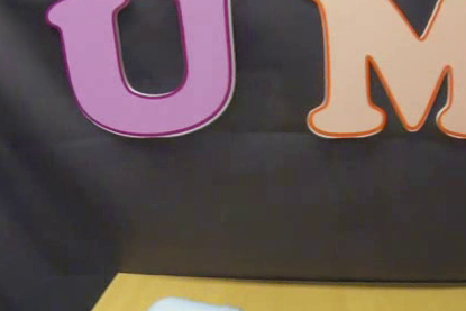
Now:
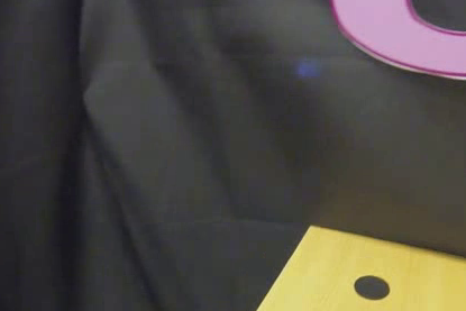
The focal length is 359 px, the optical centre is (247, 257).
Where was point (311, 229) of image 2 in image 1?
[118, 276]
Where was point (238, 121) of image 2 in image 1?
[34, 198]
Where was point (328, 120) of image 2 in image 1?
[92, 188]
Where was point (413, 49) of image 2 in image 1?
[133, 119]
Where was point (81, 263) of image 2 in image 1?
out of view
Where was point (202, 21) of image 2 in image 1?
out of view
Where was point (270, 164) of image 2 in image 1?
[65, 228]
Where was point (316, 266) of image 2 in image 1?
[112, 310]
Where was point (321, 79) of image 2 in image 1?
[78, 157]
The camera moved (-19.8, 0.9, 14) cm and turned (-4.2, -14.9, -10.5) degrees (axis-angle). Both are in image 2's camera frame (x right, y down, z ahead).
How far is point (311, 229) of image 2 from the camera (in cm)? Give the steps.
In image 1: (118, 276)
Lens distortion: too large to triangulate
Depth by eye ≈ 62.2 cm
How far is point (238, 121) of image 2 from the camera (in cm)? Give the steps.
In image 1: (34, 198)
Lens distortion: too large to triangulate
Depth by eye ≈ 52.8 cm
